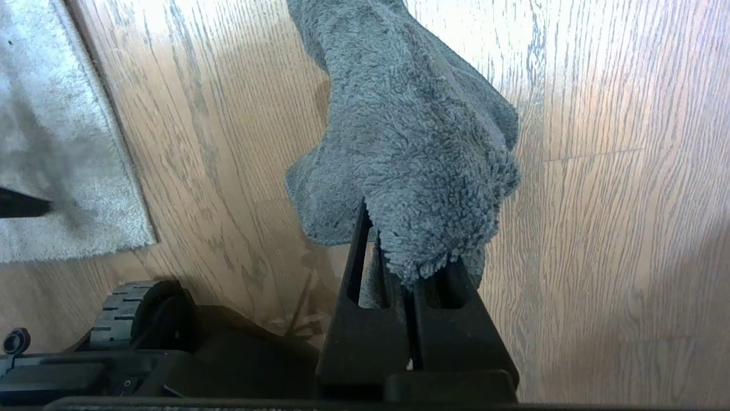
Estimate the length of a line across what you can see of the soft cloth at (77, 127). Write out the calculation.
Physical size ≈ 28.4 cm
Edge pixels: (77, 32), (77, 257)
Size in the image = 257 - 32 = 225 px
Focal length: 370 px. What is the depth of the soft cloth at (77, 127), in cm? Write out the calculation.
Distance from the camera = focal length * physical size / size in the image = 370 * 28.4 / 225 = 46.7 cm
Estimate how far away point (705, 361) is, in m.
0.588
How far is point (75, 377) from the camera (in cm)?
34.6
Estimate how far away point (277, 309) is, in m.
0.553
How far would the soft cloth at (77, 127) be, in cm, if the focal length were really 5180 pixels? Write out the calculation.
Distance from the camera = focal length * physical size / size in the image = 5180 * 28.4 / 225 = 653.8 cm
